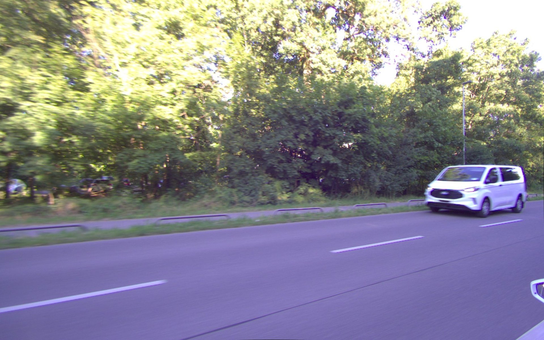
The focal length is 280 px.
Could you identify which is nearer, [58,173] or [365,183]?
[58,173]

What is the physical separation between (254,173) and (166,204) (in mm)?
5129

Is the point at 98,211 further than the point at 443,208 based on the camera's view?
No

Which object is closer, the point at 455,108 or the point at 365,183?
the point at 365,183

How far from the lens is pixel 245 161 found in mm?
14991

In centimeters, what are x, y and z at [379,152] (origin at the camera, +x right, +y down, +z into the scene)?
(724, -127, 1918)

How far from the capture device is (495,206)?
12.5 metres

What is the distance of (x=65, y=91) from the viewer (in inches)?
392

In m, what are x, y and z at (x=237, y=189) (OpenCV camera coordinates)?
(-1.94, 0.90, 14.53)

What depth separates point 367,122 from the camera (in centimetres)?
1502

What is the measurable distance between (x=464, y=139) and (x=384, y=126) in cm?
838

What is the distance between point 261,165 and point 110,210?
773 cm

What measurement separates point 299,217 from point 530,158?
32275 millimetres

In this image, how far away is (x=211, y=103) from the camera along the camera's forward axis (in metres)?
11.6

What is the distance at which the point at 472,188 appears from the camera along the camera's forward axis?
419 inches

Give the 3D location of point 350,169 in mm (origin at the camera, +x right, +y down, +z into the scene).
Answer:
(4325, -137, 15790)

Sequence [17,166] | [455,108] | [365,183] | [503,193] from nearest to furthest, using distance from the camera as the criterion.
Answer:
[17,166], [503,193], [365,183], [455,108]

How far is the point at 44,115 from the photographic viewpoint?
377 inches

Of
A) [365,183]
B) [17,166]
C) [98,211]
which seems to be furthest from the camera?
[365,183]

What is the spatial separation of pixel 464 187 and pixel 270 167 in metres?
10.6

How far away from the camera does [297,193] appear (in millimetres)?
14970

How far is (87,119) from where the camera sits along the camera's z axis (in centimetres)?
986

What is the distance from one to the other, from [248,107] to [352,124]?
562cm
